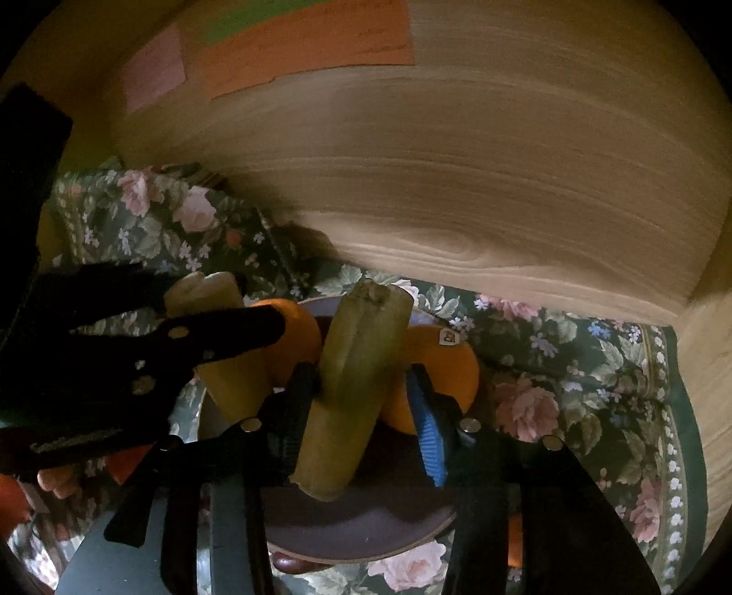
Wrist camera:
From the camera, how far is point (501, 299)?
I'd say 23.5 centimeters.

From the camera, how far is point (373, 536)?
I'd say 10.8 centimeters.

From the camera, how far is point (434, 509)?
I'd say 11.4 centimeters.

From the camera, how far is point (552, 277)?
I'd say 20.8 centimeters.

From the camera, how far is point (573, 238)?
I'd say 17.8 centimeters.

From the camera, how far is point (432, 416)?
I'd say 8.0 centimeters.

